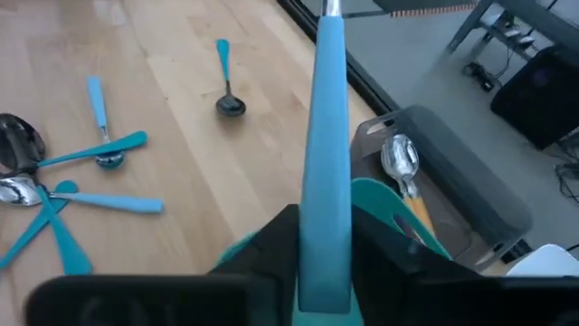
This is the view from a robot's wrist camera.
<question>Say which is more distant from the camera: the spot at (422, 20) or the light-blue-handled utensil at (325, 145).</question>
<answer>spot at (422, 20)</answer>
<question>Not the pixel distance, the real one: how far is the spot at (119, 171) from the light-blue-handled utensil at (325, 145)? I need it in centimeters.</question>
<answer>31.4</answer>
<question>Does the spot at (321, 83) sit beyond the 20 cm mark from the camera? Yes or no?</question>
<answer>no</answer>
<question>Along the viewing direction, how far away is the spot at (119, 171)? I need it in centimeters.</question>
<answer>33.3</answer>
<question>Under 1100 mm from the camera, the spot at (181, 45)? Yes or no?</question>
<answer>yes</answer>
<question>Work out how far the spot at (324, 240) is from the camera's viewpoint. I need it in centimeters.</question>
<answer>8.3</answer>
